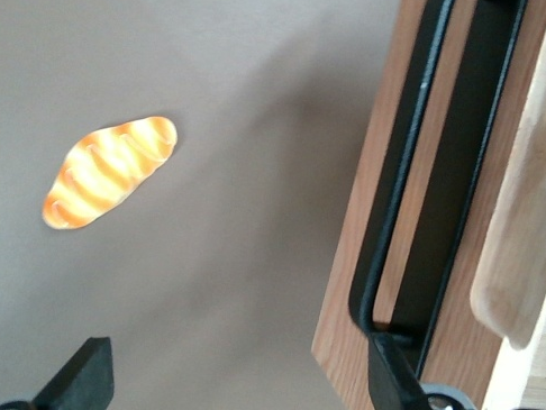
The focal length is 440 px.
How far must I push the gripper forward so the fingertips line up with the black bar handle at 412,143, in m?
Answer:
Estimated 0.027 metres.
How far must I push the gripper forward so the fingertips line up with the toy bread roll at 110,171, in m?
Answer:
Estimated 0.211 metres.
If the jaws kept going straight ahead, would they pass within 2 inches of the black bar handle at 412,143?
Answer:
no
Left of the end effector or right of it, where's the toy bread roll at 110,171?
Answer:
My answer: left.
